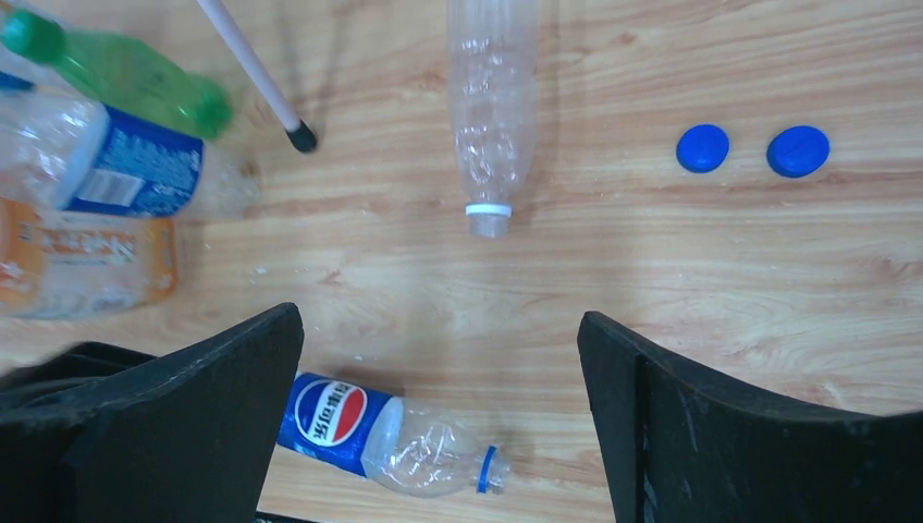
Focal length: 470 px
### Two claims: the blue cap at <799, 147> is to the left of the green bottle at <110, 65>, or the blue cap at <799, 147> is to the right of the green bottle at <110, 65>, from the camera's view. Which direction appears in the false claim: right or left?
Left.

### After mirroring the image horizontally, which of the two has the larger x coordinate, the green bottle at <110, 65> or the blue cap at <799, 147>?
The green bottle.

